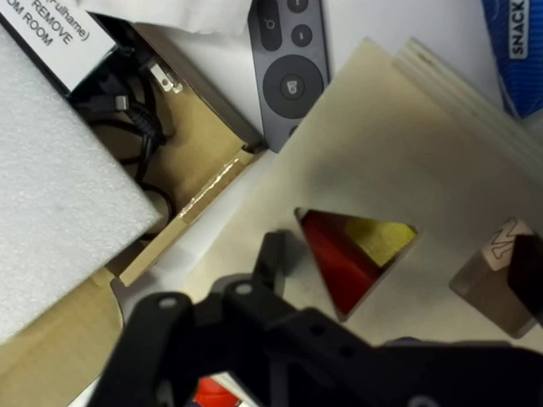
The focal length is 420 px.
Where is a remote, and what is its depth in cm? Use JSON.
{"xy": [284, 22], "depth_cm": 26.1}
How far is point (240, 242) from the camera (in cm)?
16.2
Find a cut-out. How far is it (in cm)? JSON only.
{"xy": [358, 244], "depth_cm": 16.5}
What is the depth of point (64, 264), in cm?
24.4
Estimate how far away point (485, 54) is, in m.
0.260
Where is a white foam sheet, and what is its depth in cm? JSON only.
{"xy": [49, 209], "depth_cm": 24.3}
